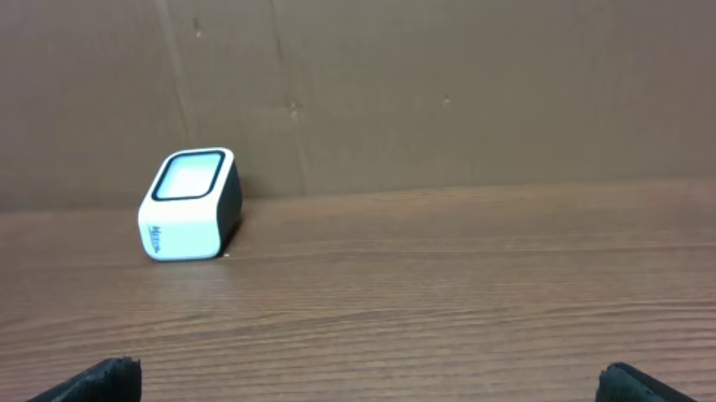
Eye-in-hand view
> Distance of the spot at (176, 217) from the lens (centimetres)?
50.8 centimetres.
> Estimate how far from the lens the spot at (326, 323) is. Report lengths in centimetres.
40.3 centimetres.
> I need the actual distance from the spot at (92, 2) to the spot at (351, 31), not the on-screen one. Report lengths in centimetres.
32.2 centimetres.
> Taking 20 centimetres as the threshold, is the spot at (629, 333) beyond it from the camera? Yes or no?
Yes.
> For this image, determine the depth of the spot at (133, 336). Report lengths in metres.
0.418 metres.
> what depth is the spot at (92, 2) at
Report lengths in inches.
23.3 inches.
